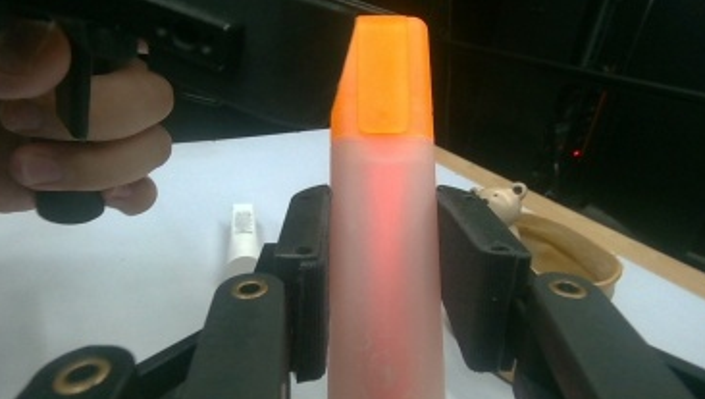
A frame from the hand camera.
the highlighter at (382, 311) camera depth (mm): 82
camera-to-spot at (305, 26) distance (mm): 73
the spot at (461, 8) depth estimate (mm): 1348
